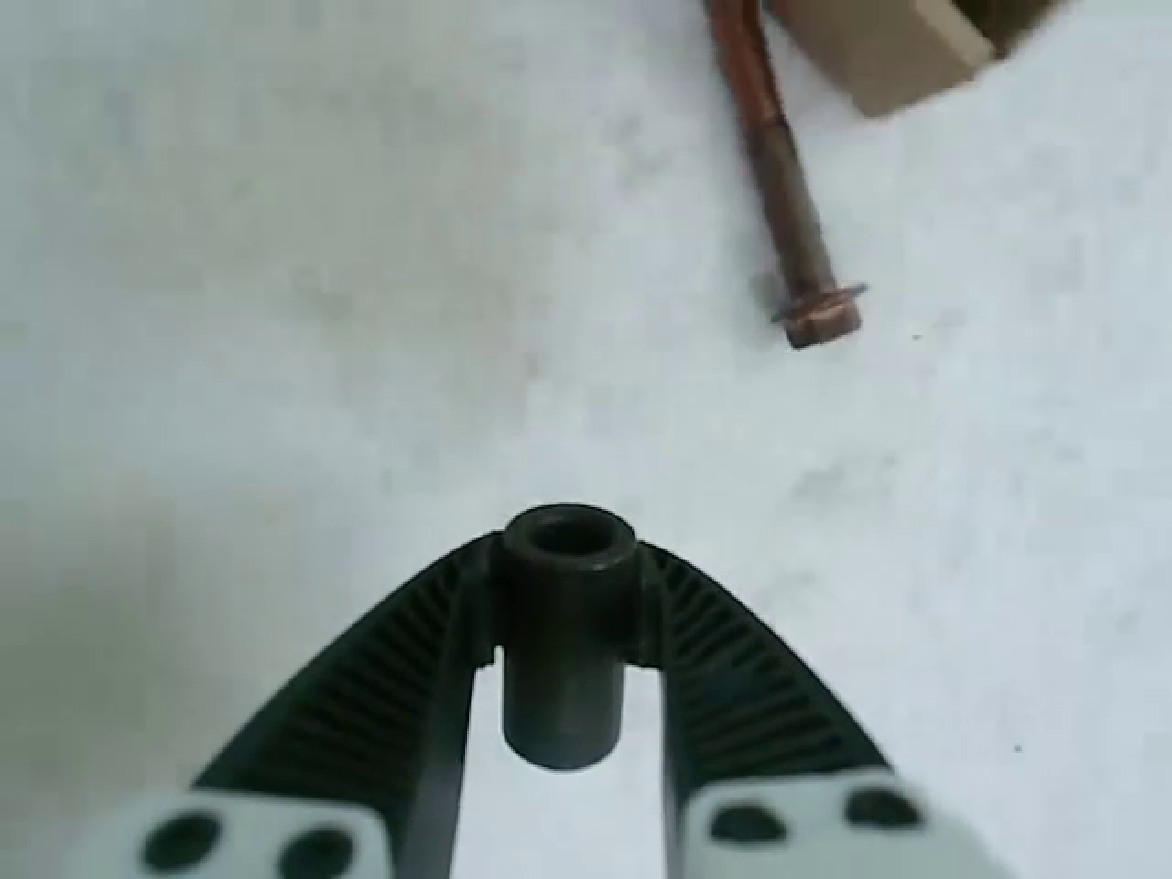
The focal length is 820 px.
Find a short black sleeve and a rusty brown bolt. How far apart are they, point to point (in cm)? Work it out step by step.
Short black sleeve: at (564, 678), depth ≈ 12.0 cm
Rusty brown bolt: at (779, 184), depth ≈ 17.4 cm
Difference in the image plane ≈ 9.8 cm
Depth difference = 17.4 - 12.0 = 5.4 cm
Total distance = √(difference in the image plane² + depth difference²) = √(9.8² + 5.4²) = 11.2 cm
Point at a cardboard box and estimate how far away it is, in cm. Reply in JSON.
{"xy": [898, 44], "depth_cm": 14.5}
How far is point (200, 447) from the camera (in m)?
0.17
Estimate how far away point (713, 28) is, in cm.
17.3
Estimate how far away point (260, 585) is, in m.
0.18
